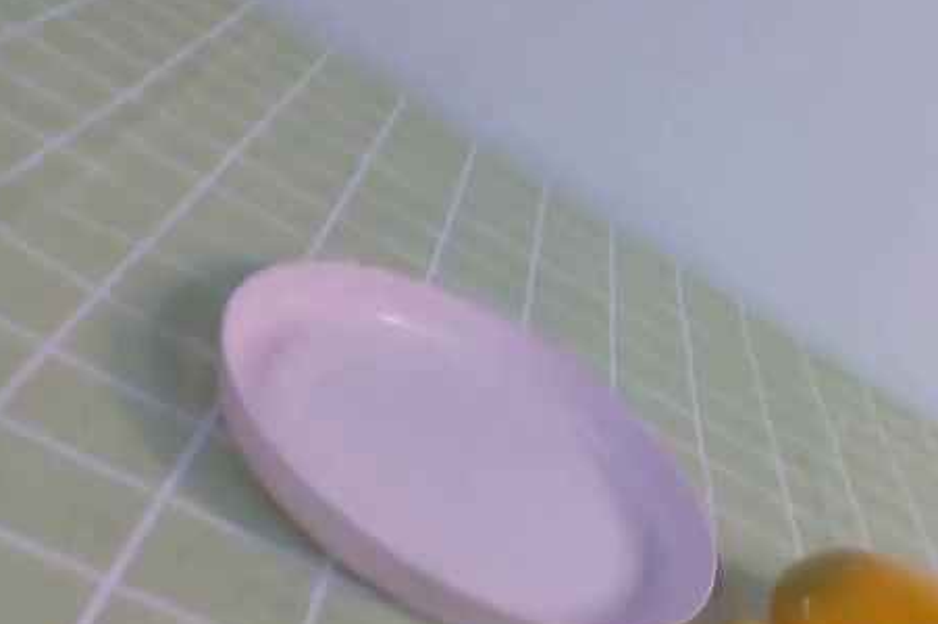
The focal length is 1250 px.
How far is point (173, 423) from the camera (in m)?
0.367
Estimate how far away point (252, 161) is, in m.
0.553
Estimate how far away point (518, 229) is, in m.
0.677
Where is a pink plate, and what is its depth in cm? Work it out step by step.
Location: (460, 466)
Edges: (223, 323), (697, 608)
Span in the image = sqrt((697 - 223)**2 + (608 - 323)**2) = 553 px
True span ~ 17.6 cm
Depth = focal length * true span / span in the image = 1250 * 17.6 / 553 = 39.8 cm
